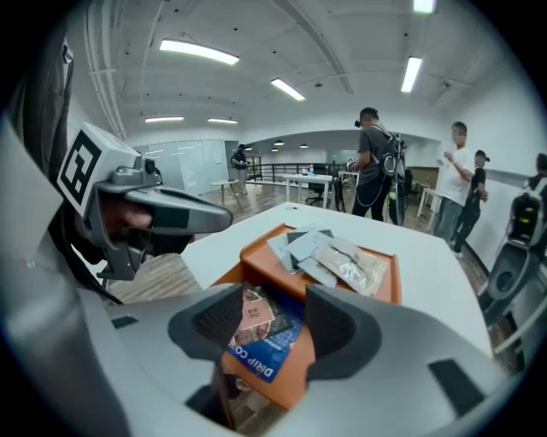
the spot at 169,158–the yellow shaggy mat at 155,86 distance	no yellow shaggy mat in this image
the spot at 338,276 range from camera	14.8 centimeters
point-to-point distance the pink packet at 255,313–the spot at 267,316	1.9 centimeters
